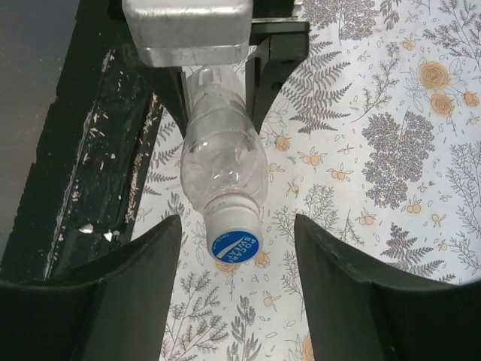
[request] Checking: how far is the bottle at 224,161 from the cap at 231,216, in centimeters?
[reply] 3.9 cm
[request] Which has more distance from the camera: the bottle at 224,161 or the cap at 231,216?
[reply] the bottle
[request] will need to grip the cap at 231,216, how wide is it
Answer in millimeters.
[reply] 28 mm
